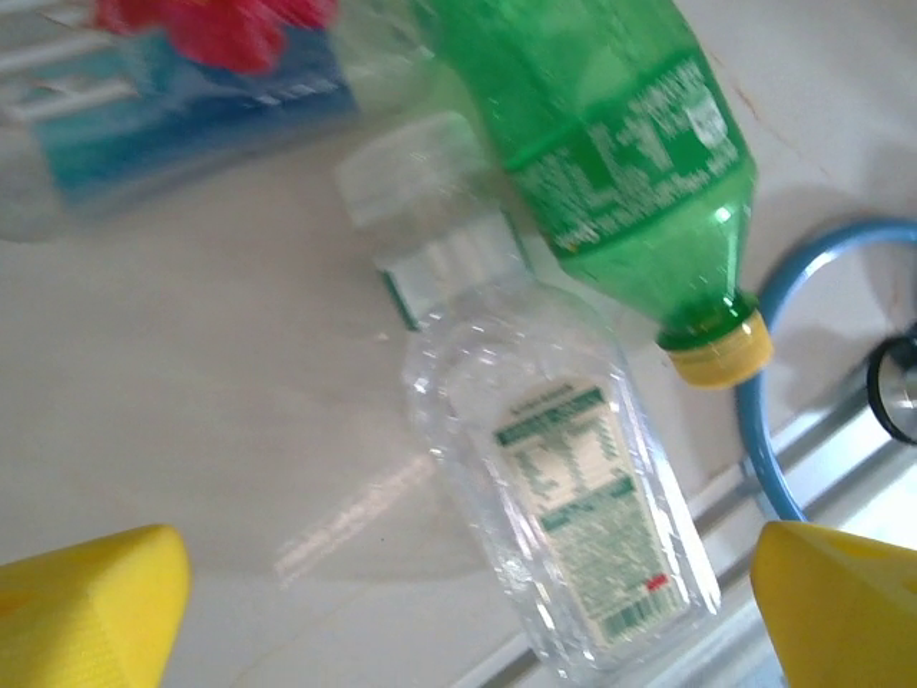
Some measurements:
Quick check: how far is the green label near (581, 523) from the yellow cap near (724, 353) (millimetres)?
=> 68
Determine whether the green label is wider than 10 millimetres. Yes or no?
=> Yes
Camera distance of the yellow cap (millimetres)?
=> 167
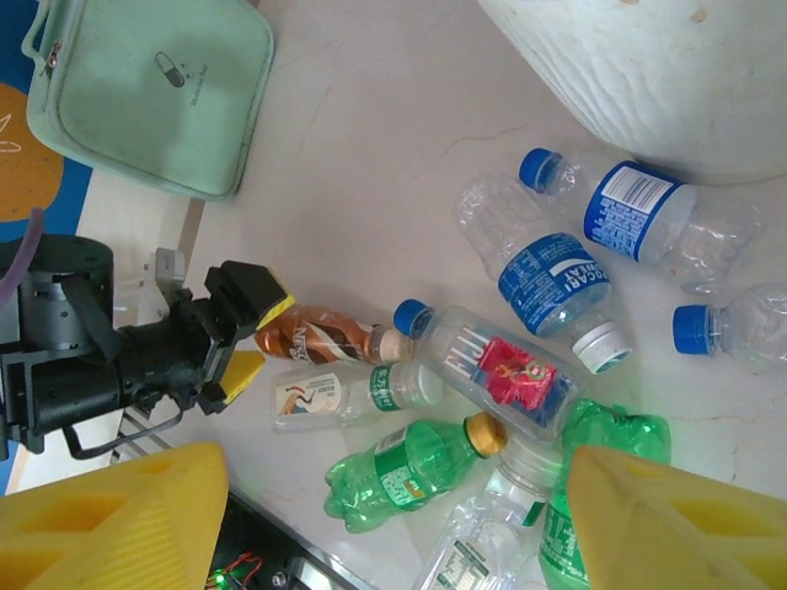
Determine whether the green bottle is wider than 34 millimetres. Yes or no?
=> Yes
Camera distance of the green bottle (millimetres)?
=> 348
